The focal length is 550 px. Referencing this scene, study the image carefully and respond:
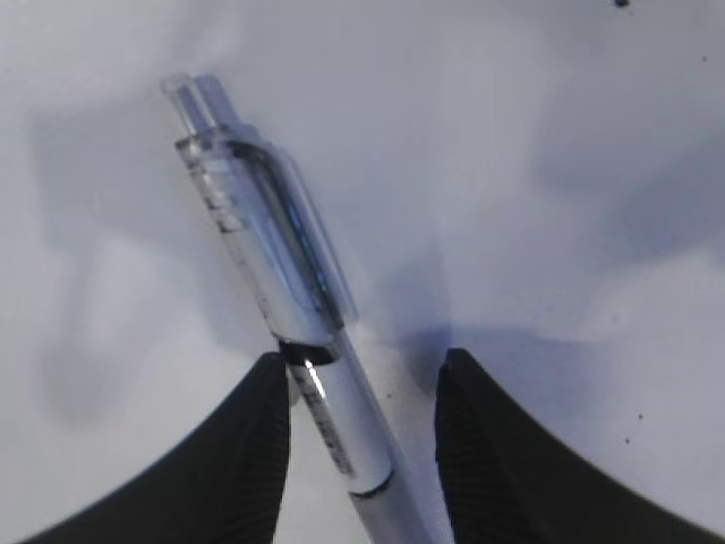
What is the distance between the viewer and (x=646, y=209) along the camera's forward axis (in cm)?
11.4

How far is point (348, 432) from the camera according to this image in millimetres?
121

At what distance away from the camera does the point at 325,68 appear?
10.9cm

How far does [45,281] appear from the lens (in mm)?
126

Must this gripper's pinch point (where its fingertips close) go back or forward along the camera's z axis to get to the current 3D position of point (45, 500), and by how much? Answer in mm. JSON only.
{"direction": "forward", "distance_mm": 22}

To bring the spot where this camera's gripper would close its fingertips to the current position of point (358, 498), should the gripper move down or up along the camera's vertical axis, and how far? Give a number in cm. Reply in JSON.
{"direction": "down", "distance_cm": 3.1}

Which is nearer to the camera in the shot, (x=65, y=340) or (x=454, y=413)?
(x=454, y=413)

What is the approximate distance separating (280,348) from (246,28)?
0.065m

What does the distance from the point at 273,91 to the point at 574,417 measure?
98mm

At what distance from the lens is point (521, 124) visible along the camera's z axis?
0.110 metres

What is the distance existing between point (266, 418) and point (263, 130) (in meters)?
0.056

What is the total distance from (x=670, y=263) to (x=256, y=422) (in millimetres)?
89

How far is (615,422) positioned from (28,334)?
13.7 cm

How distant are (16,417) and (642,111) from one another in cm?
15.7

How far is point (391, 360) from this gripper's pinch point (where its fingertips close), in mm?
9

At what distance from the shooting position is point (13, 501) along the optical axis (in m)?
0.144

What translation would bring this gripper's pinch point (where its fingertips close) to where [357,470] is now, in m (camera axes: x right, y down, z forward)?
(0.000, 0.023, 0.003)

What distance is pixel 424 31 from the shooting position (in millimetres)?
106

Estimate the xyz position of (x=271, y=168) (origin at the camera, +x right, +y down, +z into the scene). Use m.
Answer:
(-0.019, -0.017, 0.113)

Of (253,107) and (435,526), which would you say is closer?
(253,107)

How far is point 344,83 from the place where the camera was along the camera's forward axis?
11.0cm

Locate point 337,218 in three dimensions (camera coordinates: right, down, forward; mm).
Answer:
(-6, -7, 117)

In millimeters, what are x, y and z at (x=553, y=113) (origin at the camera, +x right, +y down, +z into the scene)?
(37, -27, 109)

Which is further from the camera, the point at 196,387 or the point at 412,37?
the point at 196,387

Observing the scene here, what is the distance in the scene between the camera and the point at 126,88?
0.370 ft
